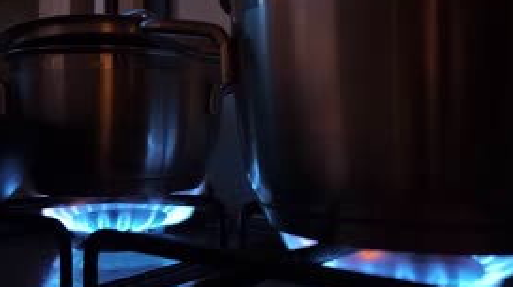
the pot rim located at 111,51 depth estimate - 52.8 centimetres
the metal lid located at 98,34 depth from viewpoint - 51.9 centimetres
distance from camera to the saucepan located at 115,102 - 53.2 centimetres
the point at 192,92 camera depth - 56.6 centimetres
